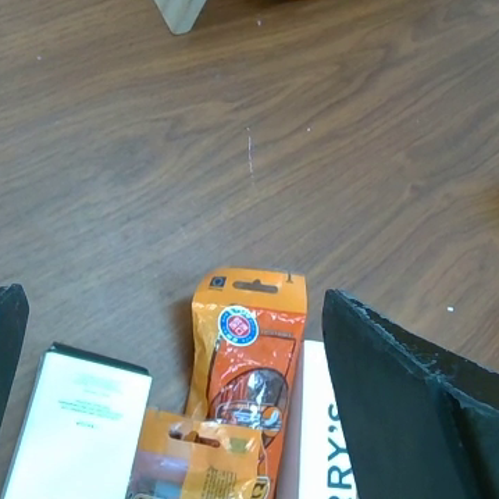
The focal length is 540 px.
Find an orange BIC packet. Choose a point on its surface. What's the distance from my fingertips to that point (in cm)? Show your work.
Where the fingertips would meet: pixel (172, 301), depth ≈ 14.8 cm
Orange BIC packet: pixel (250, 312), depth ≈ 32.3 cm
Forward = object depth - fingertip depth = 32.3 - 14.8 = 17.5 cm
Right of the fingertips ≈ 3.7 cm
Down from the fingertips ≈ 3.5 cm
Distance = √(forward² + right² + down²) = √(17.5² + 3.7² + 3.5²) = 18.2 cm
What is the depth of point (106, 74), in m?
0.376
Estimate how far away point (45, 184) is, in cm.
33.7
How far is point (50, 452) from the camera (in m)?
0.259
